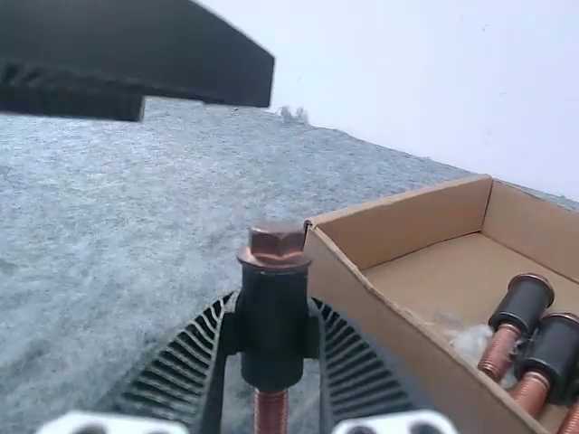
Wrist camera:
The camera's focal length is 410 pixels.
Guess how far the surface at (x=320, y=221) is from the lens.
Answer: 198 mm
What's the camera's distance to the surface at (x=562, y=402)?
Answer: 169 mm
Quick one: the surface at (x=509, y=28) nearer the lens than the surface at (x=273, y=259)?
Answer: No
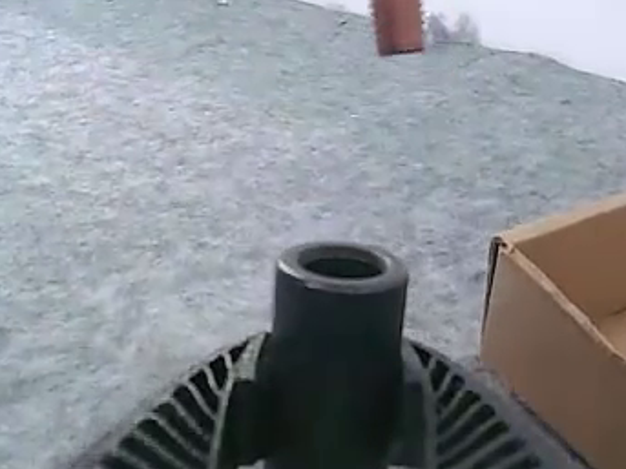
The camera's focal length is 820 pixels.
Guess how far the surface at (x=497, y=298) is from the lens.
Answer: 228 mm
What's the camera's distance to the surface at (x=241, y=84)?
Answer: 489 mm
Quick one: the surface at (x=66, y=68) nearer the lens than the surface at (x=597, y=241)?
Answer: No
